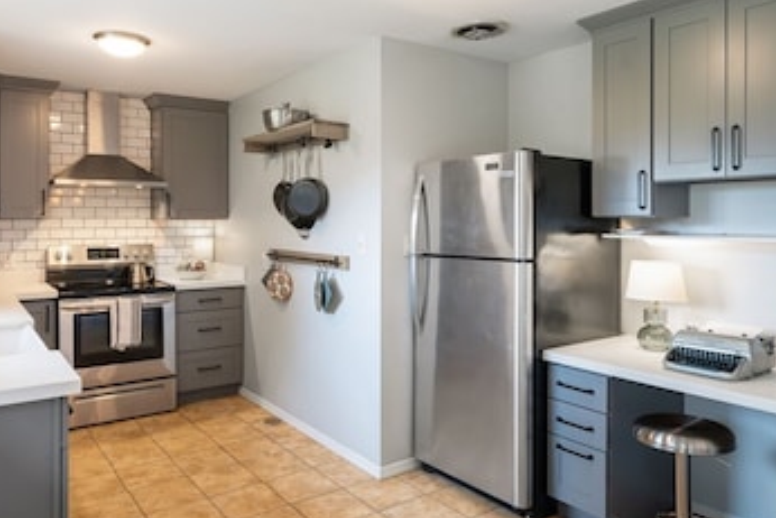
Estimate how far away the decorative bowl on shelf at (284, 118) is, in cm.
393.6
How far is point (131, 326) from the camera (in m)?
4.479
